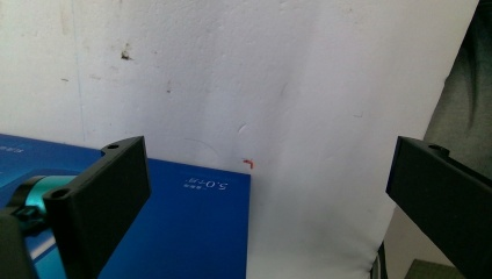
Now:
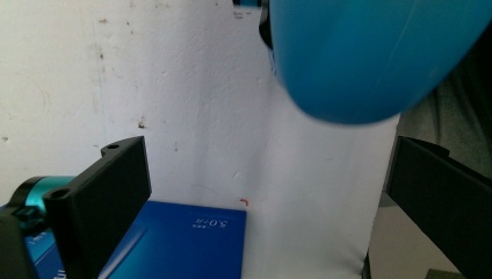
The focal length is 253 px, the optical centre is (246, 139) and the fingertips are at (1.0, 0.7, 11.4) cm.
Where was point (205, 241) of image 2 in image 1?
[201, 203]
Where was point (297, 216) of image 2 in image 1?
[310, 186]
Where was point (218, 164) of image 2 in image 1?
[221, 113]
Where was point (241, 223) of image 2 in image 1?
[245, 190]
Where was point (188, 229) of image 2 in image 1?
[180, 191]
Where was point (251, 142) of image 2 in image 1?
[264, 87]
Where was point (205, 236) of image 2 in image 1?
[201, 198]
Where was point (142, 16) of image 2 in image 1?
out of view
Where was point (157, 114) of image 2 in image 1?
[146, 41]
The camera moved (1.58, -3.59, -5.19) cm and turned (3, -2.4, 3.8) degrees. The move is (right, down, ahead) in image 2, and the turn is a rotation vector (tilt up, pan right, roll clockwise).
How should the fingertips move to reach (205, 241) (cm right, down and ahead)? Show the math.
Same point in image 1: (201, 203)
Lens distortion: small
Corrected for the turn = (201, 203) rotated by (-3, 2.4, -3.8) degrees = (216, 219)
Parallax in y = 219 - 241 = -22 px
Pixels from centre = 219 - 139 = 80 px
Depth = (focal length * move down - pixels from centre * move ahead) / parallax = (253 * (-3.59) - 80 * (-5.19)) / (-22) = (-908.27 - (-415.2)) / (-22) = -493.07 / (-22) = 22.4 cm
Right of the camera = (x - centre x) * depth / focal length = (205 - 246) * 22.4 / 253 = -3.6 cm
Down from the camera = (y - centre y) * depth / focal length = (241 - 139) * 22.4 / 253 = 9.0 cm
Offset = (right, down, depth) - fingertips = (-3.6, 9.0, 22.4) - (1.0, 0.7, 11.4) = (-4.6, 8.3, 11.0) cm
Would closing now pinch that exact spot? no
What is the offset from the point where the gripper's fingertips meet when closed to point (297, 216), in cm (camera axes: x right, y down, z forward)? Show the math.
Same point in image 1: (310, 186)
Lens distortion: small
Corrected for the turn = (310, 186) rotated by (-3, 2.4, -3.8) degrees = (326, 196)
Parallax in x = 326 - 297 = 29 px
Pixels from centre = 326 - 246 = 80 px
Depth = (focal length * move right - pixels from centre * move ahead) / parallax = (253 * 1.58 - 80 * (-5.19)) / 29 = (399.74 - (-415.2)) / 29 = 814.94 / 29 = 28.1 cm
Right of the camera = (x - centre x) * depth / focal length = (297 - 246) * 28.1 / 253 = 5.7 cm
Down from the camera = (y - centre y) * depth / focal length = (216 - 139) * 28.1 / 253 = 8.6 cm
Offset = (right, down, depth) - fingertips = (5.7, 8.6, 28.1) - (1.0, 0.7, 11.4) = (4.7, 7.9, 16.7) cm
Would closing now pinch that exact spot? no
